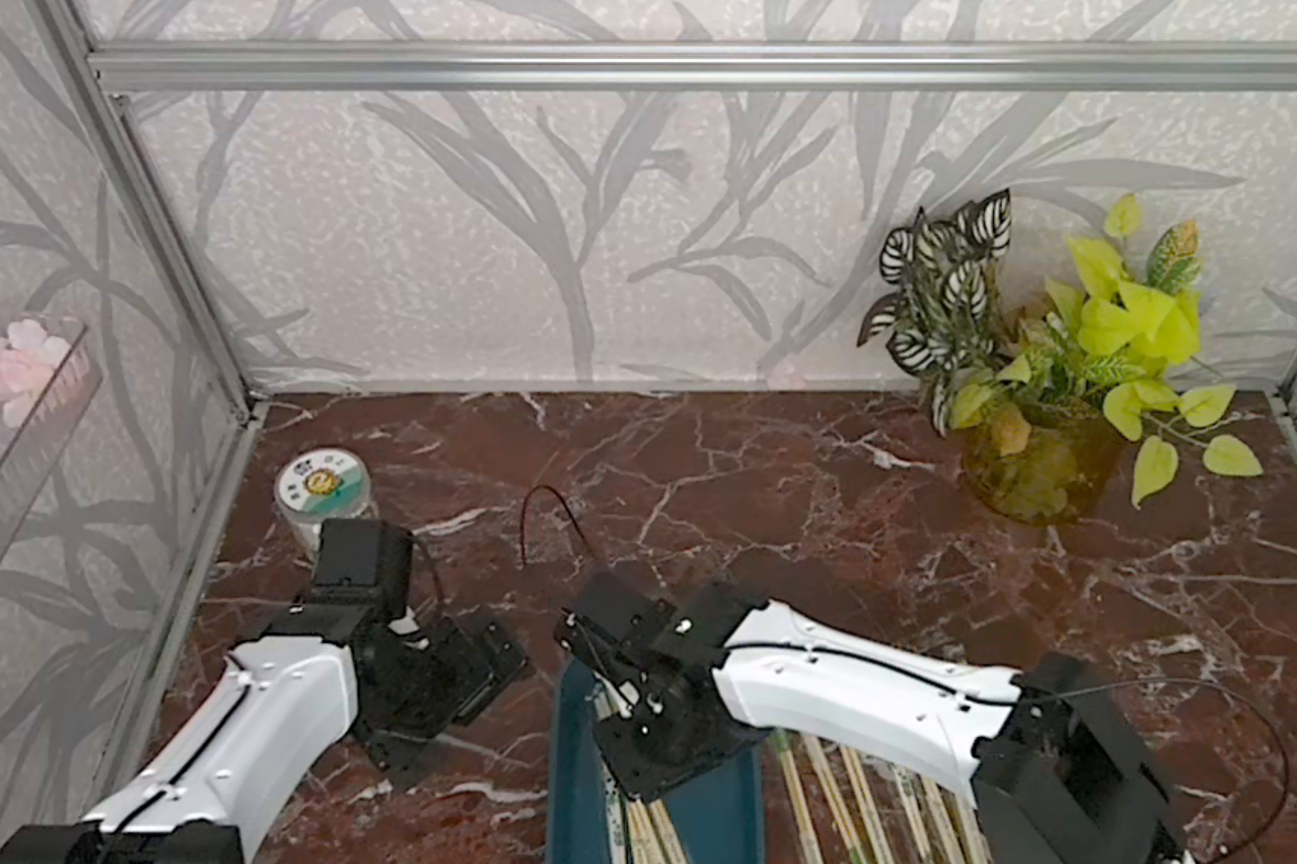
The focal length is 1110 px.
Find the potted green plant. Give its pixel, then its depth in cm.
(1035, 392), 98.1 cm
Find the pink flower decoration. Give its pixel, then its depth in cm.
(24, 368), 77.2 cm
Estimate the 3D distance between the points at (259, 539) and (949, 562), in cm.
68.1
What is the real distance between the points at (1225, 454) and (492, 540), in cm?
67.2
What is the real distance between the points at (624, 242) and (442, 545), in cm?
35.5
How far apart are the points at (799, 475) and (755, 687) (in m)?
0.530
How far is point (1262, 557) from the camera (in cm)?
109.3
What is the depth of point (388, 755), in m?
0.810
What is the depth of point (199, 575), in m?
1.112
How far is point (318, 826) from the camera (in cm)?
91.7
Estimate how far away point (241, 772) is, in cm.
51.5
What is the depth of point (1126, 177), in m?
1.074
